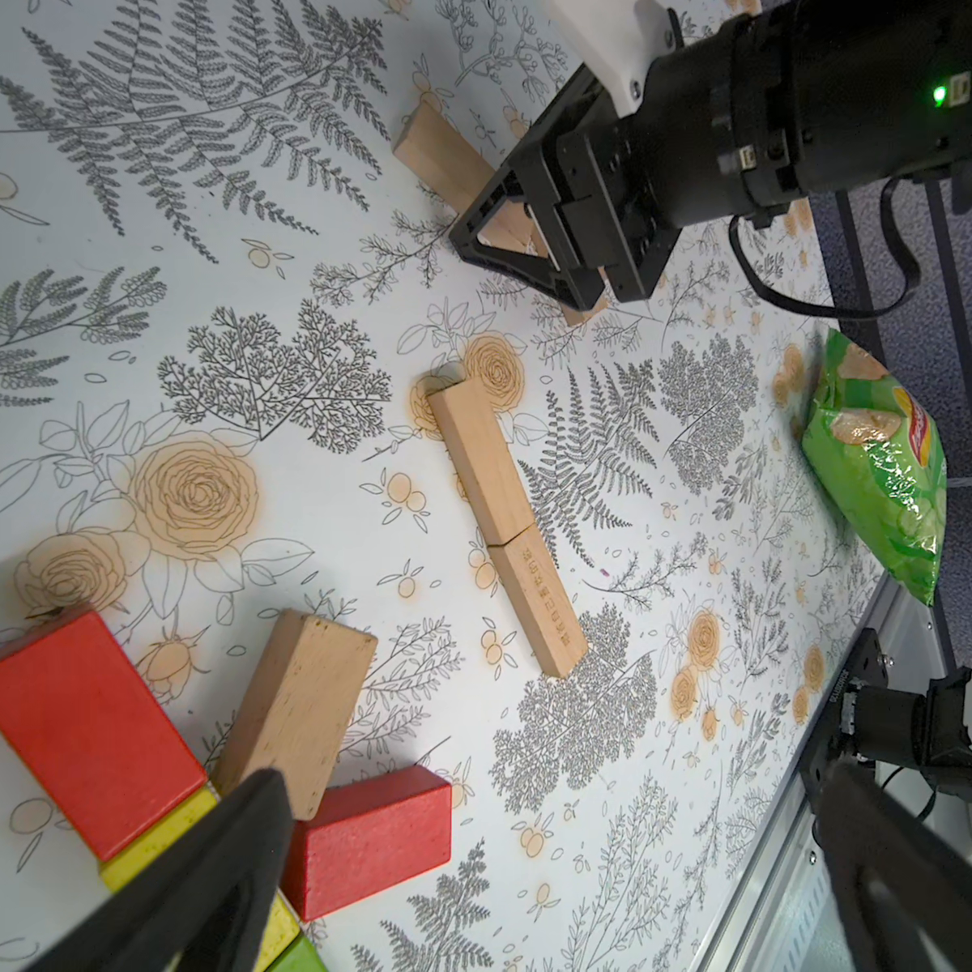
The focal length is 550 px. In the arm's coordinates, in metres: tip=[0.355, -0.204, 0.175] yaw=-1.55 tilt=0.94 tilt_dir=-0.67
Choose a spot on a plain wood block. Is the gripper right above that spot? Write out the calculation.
Plain wood block: at (303, 693)
Going straight down, the gripper lands at: (305, 700)
Gap right in the image ≈ -0.001 m
Gap up in the image ≈ 0.002 m
Image right, in the arm's axes = (cos(yaw), sin(yaw)) = (cos(-1.55), sin(-1.55)) = (0.021, -1.000)
Image up, in the arm's axes = (-sin(yaw), cos(yaw)) = (1.000, 0.021)
Move = gap right × image right + gap up × image up = -0.001 × (0.021, -1.000) + 0.002 × (1.000, 0.021) = (0.002, 0.001) m
Goal = tip + move = (0.355, -0.204) + (0.002, 0.001) = (0.357, -0.203) m
Length of the move = √(0.002² + 0.001²) = 0.002 m
Lined up (within 0.02 m)? 0.002 < 0.02, so yes
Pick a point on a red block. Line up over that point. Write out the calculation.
Red block: at (65, 697)
Going straight down, the gripper lands at: (305, 700)
Gap right in the image ≈ -0.064 m
Gap up in the image ≈ 0.007 m
Image right, in the arm's axes = (cos(yaw), sin(yaw)) = (cos(-1.55), sin(-1.55)) = (0.021, -1.000)
Image up, in the arm's axes = (-sin(yaw), cos(yaw)) = (1.000, 0.021)
Move = gap right × image right + gap up × image up = -0.064 × (0.021, -1.000) + 0.007 × (1.000, 0.021) = (0.006, 0.064) m
Goal = tip + move = (0.355, -0.204) + (0.006, 0.064) = (0.361, -0.140) m
Length of the move = √(0.006² + 0.064²) = 0.064 m
Lined up already (within 0.02 m)? 0.064 ≥ 0.02, so no
